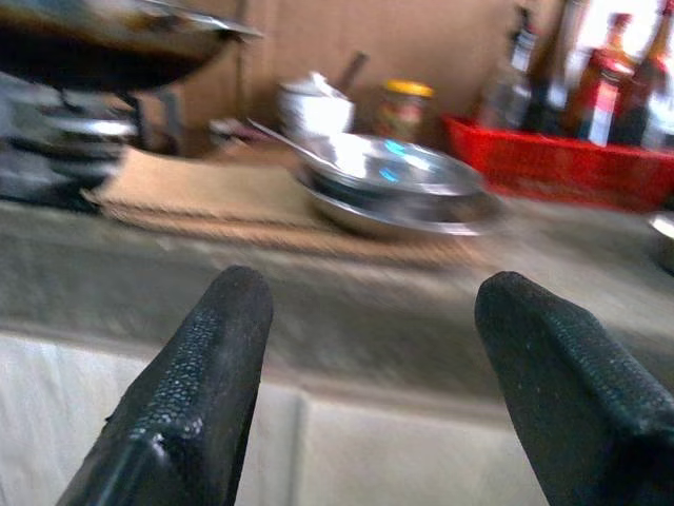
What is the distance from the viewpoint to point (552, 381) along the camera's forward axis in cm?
7.0

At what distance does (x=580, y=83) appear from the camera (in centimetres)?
58.6

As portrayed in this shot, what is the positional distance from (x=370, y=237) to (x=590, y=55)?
0.489m

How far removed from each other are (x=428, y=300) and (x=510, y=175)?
37.7 centimetres

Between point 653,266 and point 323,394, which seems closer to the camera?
point 323,394

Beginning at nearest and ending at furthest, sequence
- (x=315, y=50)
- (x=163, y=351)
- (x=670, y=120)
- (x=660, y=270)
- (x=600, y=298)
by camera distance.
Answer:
(x=163, y=351), (x=600, y=298), (x=660, y=270), (x=670, y=120), (x=315, y=50)

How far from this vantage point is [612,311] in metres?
0.282

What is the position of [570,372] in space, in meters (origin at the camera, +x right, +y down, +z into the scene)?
(0.036, 0.019, 0.066)

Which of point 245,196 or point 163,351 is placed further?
point 245,196

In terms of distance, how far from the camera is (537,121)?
598 millimetres

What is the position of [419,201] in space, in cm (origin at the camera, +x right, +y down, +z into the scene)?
(6.1, -3.4, 31.7)

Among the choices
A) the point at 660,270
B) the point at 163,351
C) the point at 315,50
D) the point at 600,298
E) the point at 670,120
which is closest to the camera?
the point at 163,351

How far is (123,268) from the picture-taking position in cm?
29.9

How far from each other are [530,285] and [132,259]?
0.276 metres

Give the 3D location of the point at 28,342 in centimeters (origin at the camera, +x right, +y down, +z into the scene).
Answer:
(-25.0, 7.6, 34.3)

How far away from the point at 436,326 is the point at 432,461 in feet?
0.425

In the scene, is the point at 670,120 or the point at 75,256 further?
the point at 670,120

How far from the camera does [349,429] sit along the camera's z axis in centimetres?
33.7

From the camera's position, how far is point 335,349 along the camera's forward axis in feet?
1.013

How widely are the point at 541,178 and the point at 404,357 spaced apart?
407 mm

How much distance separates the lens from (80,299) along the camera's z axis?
316 millimetres

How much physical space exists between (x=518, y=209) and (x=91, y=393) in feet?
1.525

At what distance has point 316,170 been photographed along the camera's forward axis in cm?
32.9
